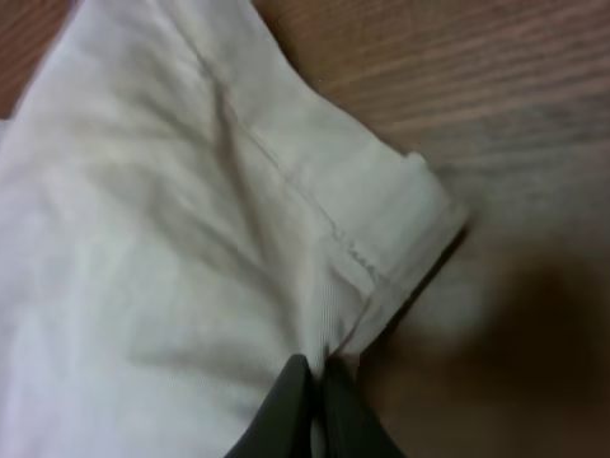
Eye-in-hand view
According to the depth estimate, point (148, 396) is 15.7 cm from the camera.
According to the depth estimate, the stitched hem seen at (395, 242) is 12.5 cm from the camera.
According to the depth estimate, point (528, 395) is 10.6 cm from the camera.
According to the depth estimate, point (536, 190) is 11.0 cm from the camera.
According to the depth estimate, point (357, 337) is 12.7 cm from the camera.
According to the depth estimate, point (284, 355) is 13.5 cm from the camera.
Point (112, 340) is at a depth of 16.6 cm.
